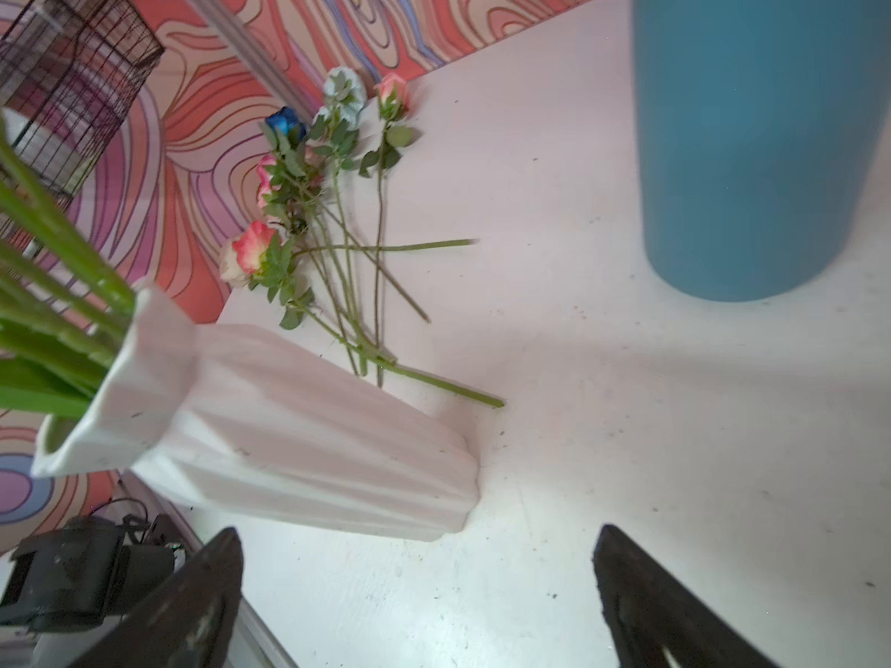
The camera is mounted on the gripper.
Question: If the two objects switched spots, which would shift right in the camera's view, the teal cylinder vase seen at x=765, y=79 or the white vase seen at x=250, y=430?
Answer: the white vase

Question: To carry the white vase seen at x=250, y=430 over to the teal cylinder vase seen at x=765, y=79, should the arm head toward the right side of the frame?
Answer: yes

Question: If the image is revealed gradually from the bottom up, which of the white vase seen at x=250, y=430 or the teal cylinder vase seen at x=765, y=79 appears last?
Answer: the teal cylinder vase

